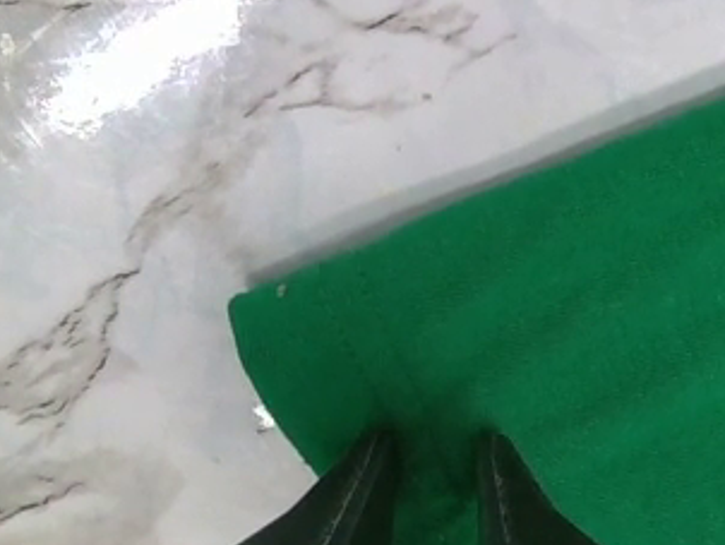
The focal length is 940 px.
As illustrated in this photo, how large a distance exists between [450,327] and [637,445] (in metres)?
0.035

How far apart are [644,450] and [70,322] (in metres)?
0.090

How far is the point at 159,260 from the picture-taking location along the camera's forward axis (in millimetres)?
142

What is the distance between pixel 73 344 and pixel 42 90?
0.039 m

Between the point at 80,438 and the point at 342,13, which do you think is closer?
the point at 342,13

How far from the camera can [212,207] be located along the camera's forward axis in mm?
138

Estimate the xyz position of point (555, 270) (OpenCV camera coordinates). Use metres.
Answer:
(0.028, 0.000, 0.133)

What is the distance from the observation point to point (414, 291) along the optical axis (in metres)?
0.138

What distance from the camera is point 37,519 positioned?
16.4 centimetres

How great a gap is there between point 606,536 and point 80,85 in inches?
4.11

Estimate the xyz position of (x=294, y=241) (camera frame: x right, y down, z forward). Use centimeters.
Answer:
(-1.0, -0.4, 13.9)

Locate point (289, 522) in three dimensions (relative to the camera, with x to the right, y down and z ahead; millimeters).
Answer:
(-8, 27, 102)

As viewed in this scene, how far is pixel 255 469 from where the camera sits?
0.515ft

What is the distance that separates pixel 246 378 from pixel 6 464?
0.044 m

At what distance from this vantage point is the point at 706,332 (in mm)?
133

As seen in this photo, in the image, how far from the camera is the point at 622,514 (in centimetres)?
14.7

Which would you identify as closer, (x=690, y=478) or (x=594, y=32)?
(x=594, y=32)

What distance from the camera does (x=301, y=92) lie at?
130mm

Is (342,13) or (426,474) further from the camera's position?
(426,474)

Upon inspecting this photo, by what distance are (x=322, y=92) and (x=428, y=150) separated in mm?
16

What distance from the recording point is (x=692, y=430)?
0.460 feet
